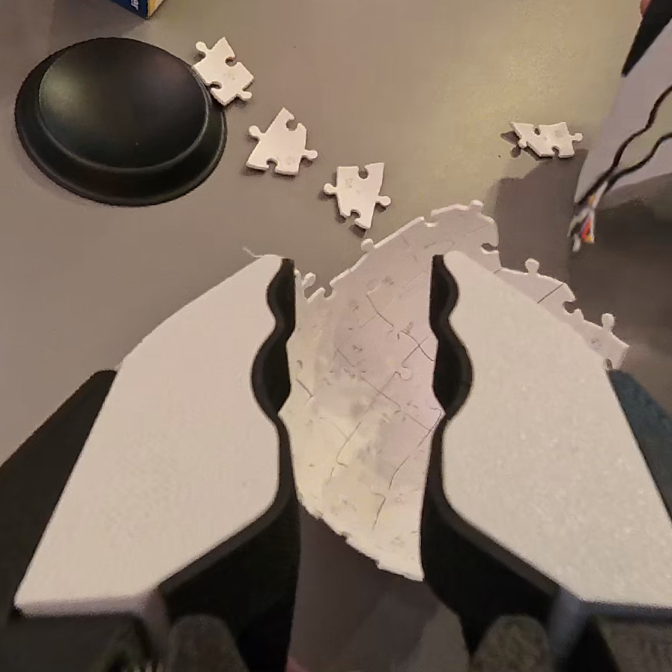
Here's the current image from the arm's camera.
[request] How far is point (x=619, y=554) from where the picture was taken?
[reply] 6.6 cm.
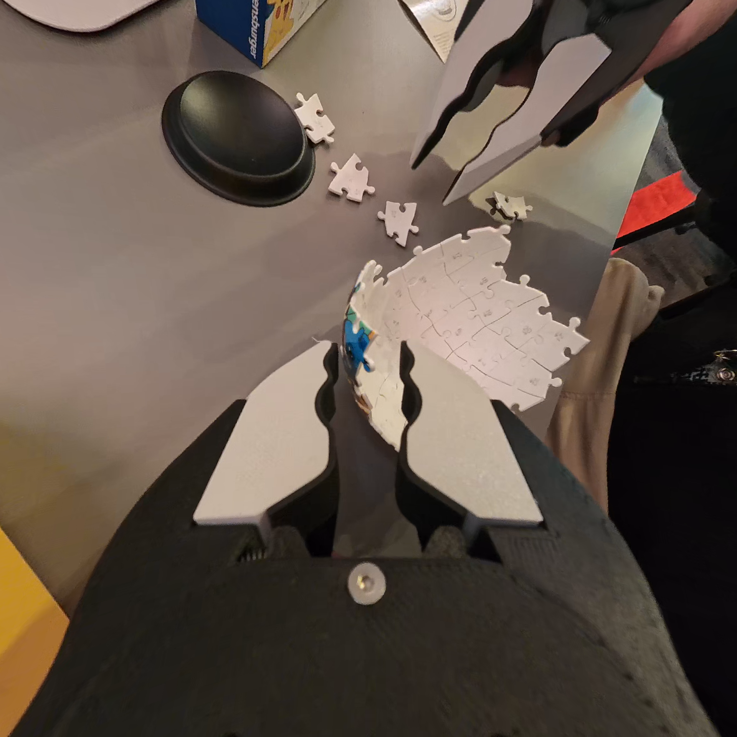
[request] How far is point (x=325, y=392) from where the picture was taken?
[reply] 9.8 cm.
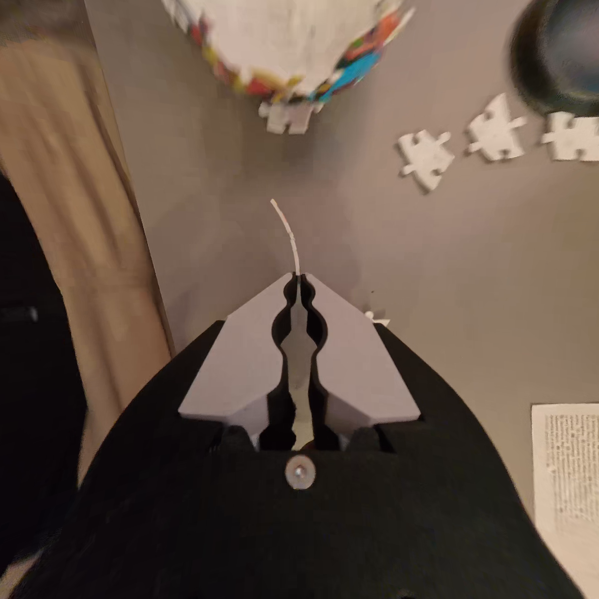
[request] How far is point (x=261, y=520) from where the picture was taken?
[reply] 4.3 cm.
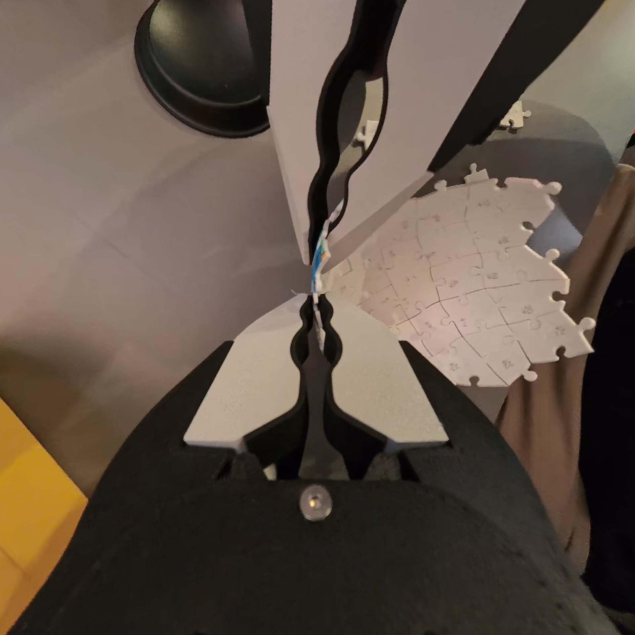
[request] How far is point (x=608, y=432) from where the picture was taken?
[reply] 21.5 cm.
